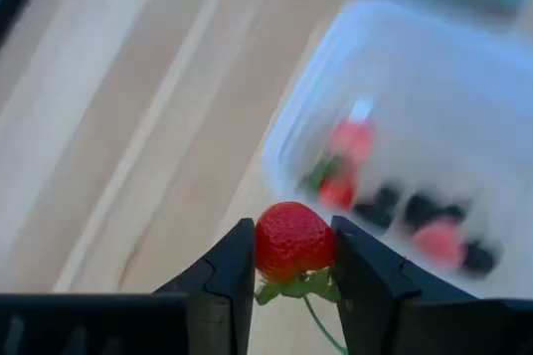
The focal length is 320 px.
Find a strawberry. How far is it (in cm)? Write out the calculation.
Position in the image: (293, 234)
Opposite edges: (291, 201), (297, 297)
Size in pixels = √((297 − 291)² + (297 − 201)²) = 96 px
Real size ≈ 2.8 cm
Depth = focal length × real size / size in pixels = 320 × 2.8 / 96 = 9.3 cm
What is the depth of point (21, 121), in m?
0.264
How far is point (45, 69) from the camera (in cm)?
27.0
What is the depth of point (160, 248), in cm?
23.7
